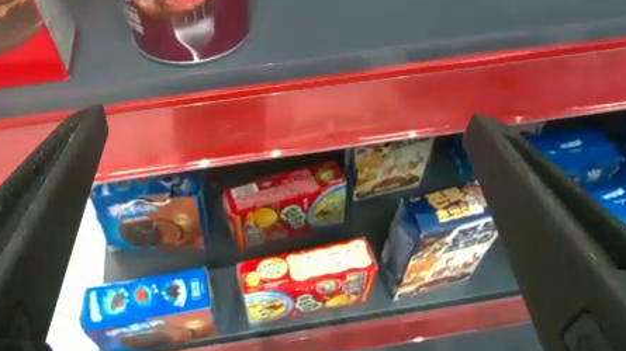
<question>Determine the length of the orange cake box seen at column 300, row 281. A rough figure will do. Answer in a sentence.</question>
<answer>That's around 0.13 m.</answer>
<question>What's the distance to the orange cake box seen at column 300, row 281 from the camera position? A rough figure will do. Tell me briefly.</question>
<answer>About 0.44 m from the camera.</answer>
